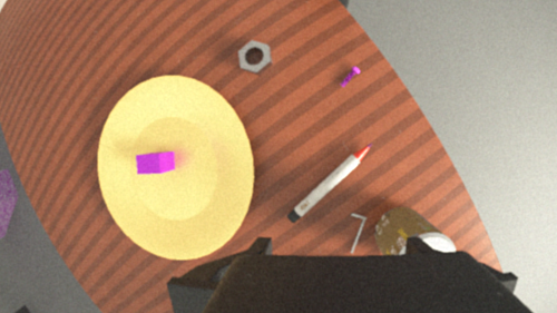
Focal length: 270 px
wrist camera vertical offset from the gripper axis to the block at (155, 163)
A) 2.4 cm up B) 2.4 cm down
A
What lateral and vertical jog brings the TCP onto the line toward the nut at (253, 49)?
A) 9.3 cm to the left and 16.6 cm down B) 9.3 cm to the right and 16.6 cm down C) 9.3 cm to the right and 16.6 cm up D) 9.3 cm to the left and 16.6 cm up
D
The gripper should point straight at the bolt at (350, 76). How far must it move in each in-plane direction?
A) 3.1 cm to the right and 12.9 cm down B) 3.1 cm to the right and 12.9 cm up C) 3.1 cm to the left and 12.9 cm up D) 3.1 cm to the left and 12.9 cm down
B
left or right for the surface at (314, 164)
A) right B) left
B
tcp to the can at (404, 226) along the approach axis, how far
A) 7.9 cm B) 15.6 cm
B
